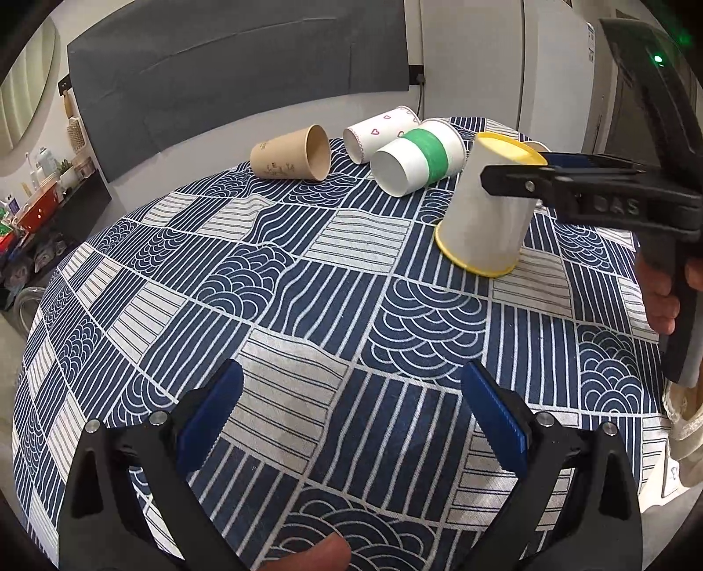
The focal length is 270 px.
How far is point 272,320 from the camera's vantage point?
17.8cm

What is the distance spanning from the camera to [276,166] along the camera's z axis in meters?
0.289

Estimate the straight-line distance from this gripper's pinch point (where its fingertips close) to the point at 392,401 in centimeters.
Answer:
3.6

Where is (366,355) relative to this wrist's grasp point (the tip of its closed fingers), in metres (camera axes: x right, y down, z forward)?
(0.010, 0.006, 0.026)

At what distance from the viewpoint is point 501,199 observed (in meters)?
0.144

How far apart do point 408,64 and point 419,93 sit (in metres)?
0.141

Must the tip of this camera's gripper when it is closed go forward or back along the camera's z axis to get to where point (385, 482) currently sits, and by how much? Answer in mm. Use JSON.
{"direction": "back", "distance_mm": 24}

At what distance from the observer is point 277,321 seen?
17.7 cm

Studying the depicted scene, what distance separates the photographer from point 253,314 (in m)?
0.182

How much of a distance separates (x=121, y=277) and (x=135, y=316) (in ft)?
0.282

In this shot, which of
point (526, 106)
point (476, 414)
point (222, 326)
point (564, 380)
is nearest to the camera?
point (476, 414)

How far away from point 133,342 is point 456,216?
27.6 centimetres

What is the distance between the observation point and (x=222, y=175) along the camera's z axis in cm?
36.2

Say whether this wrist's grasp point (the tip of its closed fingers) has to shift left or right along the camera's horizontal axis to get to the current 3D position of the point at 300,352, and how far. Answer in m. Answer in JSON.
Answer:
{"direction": "left", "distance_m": 0.030}

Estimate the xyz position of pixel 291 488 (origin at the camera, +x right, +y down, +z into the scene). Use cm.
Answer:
(-2.9, 10.2, 10.6)

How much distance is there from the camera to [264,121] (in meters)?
0.739

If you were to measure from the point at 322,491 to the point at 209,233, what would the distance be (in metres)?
0.261

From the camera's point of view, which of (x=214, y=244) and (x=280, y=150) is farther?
(x=280, y=150)

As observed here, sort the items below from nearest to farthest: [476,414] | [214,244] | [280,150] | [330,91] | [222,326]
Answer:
1. [476,414]
2. [222,326]
3. [214,244]
4. [280,150]
5. [330,91]

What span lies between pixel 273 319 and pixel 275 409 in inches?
2.50

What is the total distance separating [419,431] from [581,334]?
0.469 ft

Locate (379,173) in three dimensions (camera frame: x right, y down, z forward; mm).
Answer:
(31, -119, 267)

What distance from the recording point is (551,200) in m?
0.101

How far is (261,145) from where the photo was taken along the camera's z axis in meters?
0.290

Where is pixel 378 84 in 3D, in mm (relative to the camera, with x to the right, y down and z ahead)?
(102, -742, 782)

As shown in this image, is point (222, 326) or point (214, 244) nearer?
point (222, 326)

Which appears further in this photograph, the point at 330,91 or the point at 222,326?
the point at 330,91
